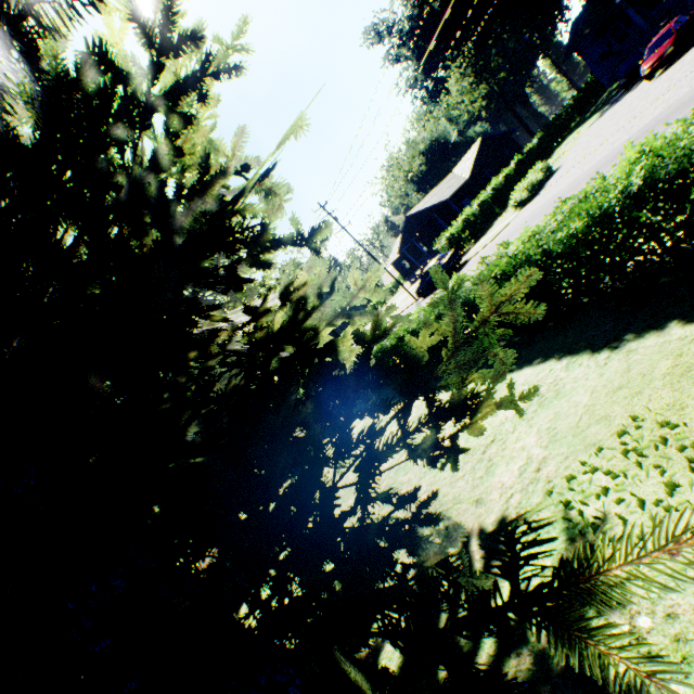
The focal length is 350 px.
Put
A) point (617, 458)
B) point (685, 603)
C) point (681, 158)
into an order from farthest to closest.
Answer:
point (681, 158), point (617, 458), point (685, 603)

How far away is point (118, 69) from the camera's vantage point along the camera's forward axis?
3.22 metres

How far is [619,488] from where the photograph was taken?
11.1ft

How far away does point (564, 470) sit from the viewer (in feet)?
13.6

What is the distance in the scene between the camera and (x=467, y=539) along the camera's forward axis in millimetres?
4512

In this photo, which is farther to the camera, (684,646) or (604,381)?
(604,381)

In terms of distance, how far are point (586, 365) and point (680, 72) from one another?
20693 mm

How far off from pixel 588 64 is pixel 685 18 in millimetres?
11698

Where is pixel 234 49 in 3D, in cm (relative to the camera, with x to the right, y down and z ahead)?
(-118, -313, 365)

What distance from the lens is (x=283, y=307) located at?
4.97 m

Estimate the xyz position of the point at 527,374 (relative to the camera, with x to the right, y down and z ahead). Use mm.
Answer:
(3356, 514, 6449)

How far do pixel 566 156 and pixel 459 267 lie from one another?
11103mm

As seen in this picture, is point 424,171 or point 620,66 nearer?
point 620,66

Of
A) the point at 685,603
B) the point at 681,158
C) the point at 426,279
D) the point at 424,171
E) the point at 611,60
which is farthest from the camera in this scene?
the point at 424,171

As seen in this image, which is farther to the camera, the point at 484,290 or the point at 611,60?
the point at 611,60

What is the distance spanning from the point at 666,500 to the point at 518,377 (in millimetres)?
3741

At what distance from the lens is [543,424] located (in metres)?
5.04

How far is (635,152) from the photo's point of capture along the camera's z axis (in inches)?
198

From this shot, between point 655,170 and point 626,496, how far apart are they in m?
4.48

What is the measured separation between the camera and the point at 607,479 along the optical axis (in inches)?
142

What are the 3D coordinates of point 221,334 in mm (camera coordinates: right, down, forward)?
(-1745, -174, 4836)

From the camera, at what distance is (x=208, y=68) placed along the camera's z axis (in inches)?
128

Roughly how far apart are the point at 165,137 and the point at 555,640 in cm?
446
